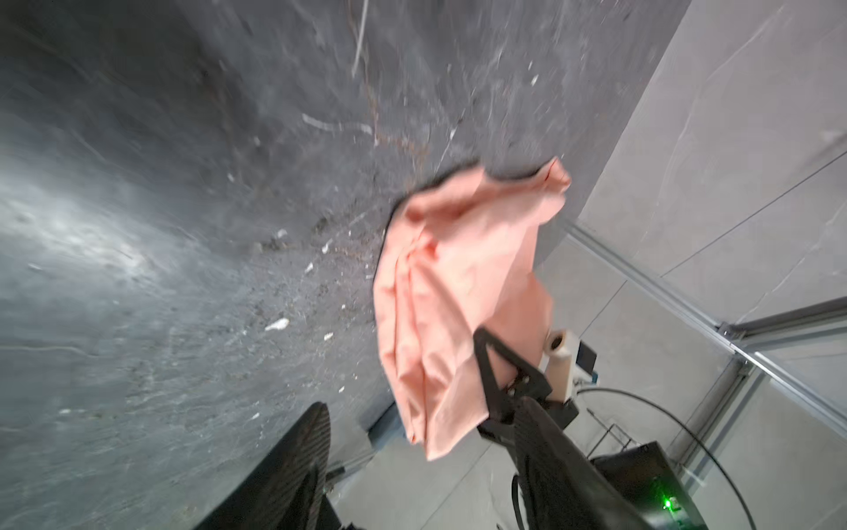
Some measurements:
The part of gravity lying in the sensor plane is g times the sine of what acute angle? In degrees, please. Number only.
67
